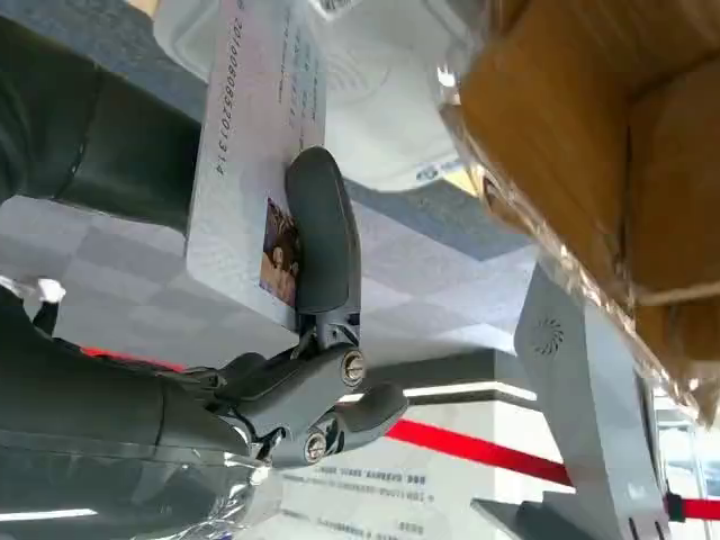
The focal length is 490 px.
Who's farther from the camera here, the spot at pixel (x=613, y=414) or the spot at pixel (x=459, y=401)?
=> the spot at pixel (x=459, y=401)
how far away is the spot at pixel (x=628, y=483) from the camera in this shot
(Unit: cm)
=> 108.5 cm
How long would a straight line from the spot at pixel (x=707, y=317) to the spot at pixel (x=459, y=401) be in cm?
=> 344.2 cm
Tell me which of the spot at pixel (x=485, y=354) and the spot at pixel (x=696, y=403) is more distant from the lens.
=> the spot at pixel (x=485, y=354)
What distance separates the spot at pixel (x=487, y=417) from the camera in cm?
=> 317.6 cm
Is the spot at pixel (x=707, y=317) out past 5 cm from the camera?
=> yes
